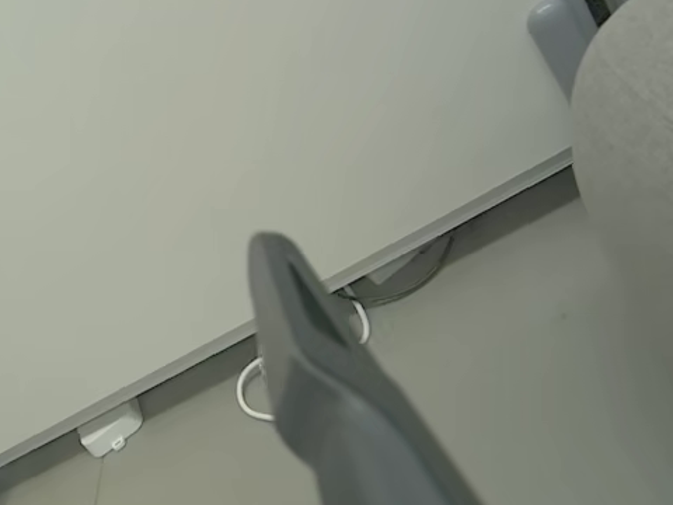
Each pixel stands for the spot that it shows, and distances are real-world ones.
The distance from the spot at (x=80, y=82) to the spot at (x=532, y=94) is 47.4 cm.
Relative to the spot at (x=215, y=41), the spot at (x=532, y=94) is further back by 11.0 cm.
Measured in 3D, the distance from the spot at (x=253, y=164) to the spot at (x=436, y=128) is 19.8 cm.
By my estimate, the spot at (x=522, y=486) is 68.4 cm from the camera.
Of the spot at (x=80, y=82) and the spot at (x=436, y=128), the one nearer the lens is the spot at (x=80, y=82).
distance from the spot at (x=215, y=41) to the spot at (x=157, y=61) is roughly 6.2 cm
